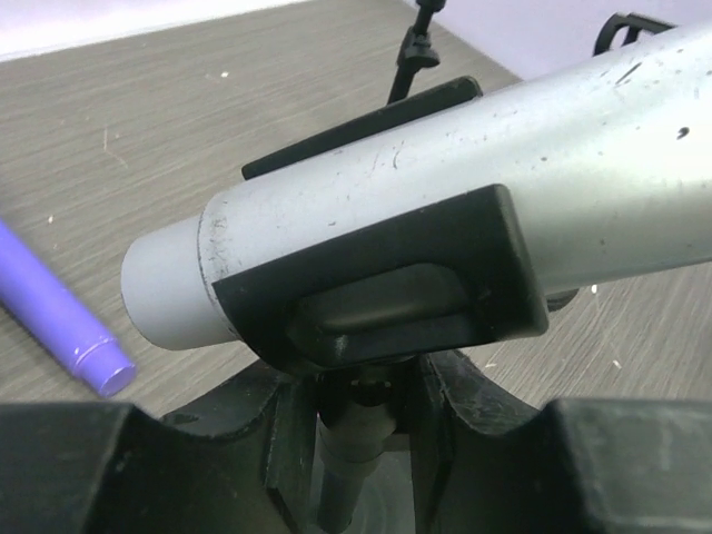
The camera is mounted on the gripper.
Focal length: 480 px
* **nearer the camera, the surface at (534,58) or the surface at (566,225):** the surface at (566,225)
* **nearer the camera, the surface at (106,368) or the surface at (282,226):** the surface at (282,226)
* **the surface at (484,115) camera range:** 2.5 inches
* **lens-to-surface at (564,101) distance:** 2.4 inches
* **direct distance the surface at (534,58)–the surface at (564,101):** 29.9 inches
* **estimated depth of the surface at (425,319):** 2.7 inches
